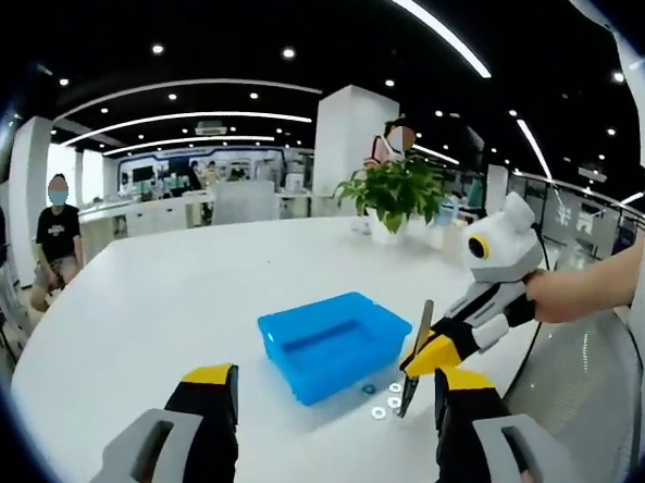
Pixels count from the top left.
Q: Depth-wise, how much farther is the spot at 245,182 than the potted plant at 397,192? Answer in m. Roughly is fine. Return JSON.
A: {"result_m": 1.0}
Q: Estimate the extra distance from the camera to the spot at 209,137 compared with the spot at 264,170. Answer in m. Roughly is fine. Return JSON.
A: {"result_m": 1.1}
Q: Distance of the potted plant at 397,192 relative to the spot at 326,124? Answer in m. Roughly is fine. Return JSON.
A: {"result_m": 3.1}
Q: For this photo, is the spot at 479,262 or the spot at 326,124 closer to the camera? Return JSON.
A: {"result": "spot at 479,262"}
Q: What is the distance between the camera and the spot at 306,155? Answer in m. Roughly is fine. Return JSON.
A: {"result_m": 4.9}
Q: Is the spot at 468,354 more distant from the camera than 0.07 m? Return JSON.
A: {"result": true}
